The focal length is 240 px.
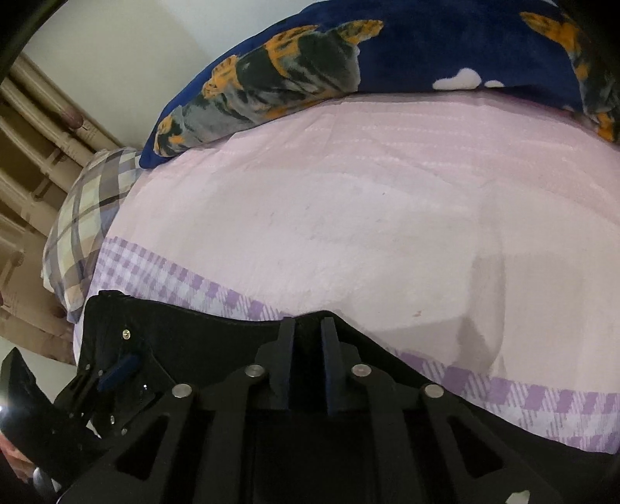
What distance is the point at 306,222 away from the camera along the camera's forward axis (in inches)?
6.37

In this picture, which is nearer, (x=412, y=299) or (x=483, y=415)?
(x=483, y=415)

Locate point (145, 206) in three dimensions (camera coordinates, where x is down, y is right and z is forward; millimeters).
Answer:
(-94, -273, 323)

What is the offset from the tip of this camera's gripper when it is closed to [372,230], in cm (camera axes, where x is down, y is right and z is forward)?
(-5.6, 3.7, 0.8)

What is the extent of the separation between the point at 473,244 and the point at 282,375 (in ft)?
0.375

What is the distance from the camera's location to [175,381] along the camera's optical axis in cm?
13.5

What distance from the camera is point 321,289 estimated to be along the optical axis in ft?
0.446

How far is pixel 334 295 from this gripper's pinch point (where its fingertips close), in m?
0.023

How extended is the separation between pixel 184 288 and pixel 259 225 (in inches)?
3.49

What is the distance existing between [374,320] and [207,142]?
335mm

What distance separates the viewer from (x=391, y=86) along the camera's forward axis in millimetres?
171

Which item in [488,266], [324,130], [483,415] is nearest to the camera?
[483,415]

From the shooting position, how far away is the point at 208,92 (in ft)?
0.765

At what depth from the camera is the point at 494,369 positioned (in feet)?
0.255

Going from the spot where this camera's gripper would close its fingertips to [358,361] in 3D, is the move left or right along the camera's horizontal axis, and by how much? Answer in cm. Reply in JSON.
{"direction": "right", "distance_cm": 1.9}

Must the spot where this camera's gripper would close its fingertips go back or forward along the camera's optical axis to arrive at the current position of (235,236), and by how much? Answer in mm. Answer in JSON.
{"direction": "forward", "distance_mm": 59}

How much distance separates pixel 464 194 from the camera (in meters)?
0.120

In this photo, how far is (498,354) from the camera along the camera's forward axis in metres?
0.080

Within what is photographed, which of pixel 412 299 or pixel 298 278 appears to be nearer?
pixel 412 299

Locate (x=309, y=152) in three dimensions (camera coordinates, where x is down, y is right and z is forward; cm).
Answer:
(-9.7, 0.1, 19.4)

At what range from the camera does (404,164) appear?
5.82 inches

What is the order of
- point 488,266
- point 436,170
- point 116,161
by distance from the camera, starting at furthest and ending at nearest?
1. point 116,161
2. point 436,170
3. point 488,266

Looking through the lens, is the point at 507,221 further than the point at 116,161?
No

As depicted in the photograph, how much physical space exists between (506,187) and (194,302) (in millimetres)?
243

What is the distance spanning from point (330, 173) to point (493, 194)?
0.118 metres

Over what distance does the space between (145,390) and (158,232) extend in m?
0.195

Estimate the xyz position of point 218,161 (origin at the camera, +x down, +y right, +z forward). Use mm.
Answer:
(-126, -112, 264)
